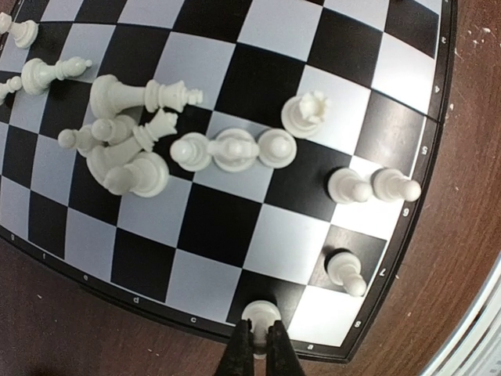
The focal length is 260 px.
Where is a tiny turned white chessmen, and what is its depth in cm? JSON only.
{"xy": [354, 191], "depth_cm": 9.0}
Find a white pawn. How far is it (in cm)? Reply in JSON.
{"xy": [392, 186], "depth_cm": 10.2}
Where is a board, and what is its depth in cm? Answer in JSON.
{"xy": [185, 256], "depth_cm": 11.6}
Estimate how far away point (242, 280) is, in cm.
11.8
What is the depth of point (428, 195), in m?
0.129
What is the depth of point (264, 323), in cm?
10.7
